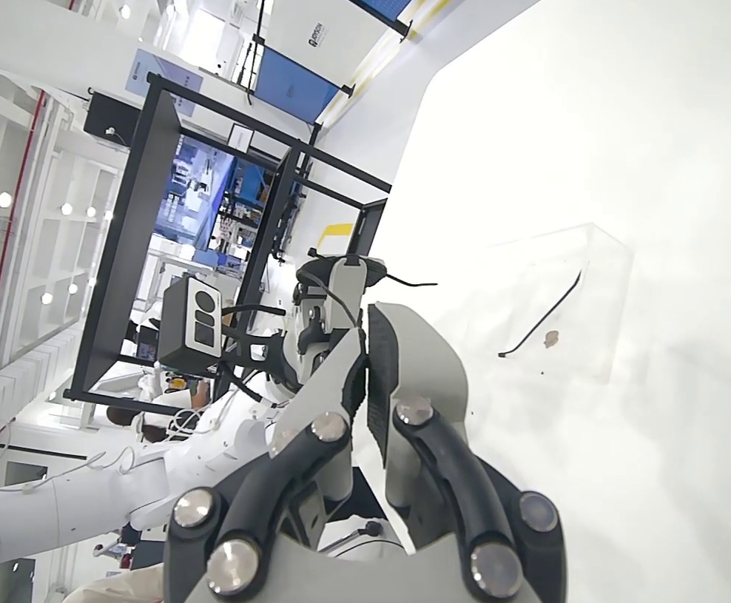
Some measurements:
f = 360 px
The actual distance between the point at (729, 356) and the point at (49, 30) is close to 3077 mm.
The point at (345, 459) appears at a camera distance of 80 mm.
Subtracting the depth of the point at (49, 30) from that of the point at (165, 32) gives 1634 mm.
